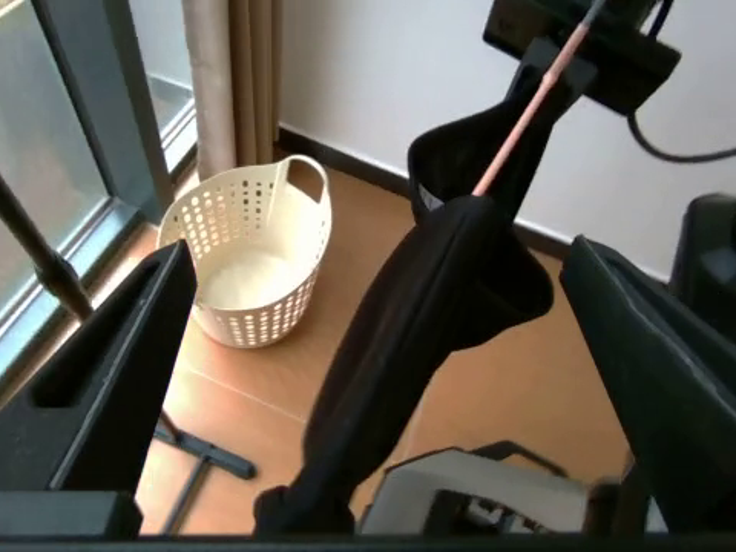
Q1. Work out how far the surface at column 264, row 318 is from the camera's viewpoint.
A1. 46.4 inches

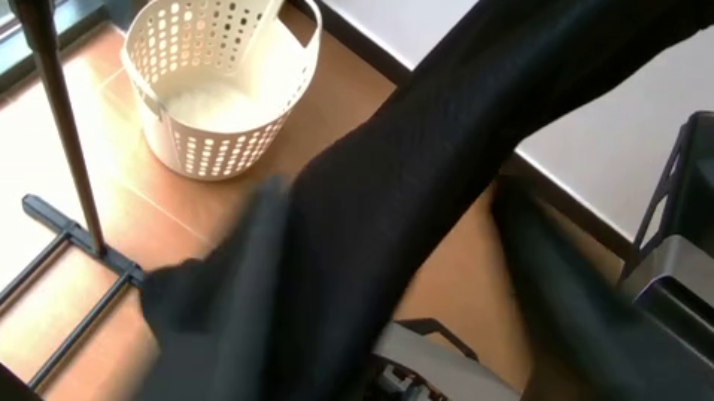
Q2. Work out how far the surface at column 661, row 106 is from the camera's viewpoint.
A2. 53.8 inches

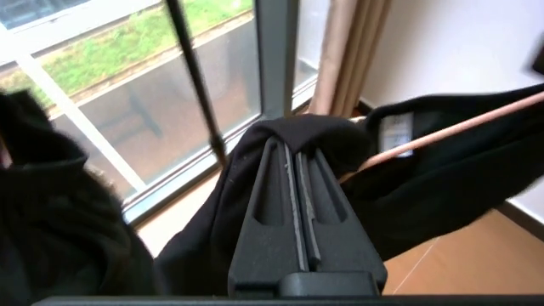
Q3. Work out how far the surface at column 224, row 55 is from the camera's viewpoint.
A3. 35.5 inches

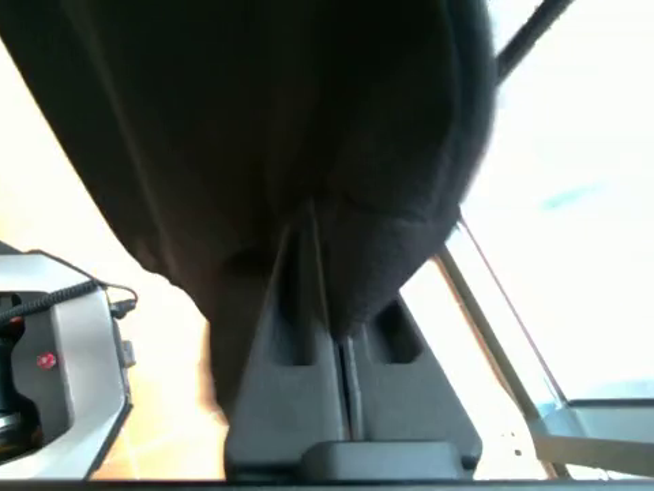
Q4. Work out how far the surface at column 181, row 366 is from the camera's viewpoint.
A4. 40.8 inches

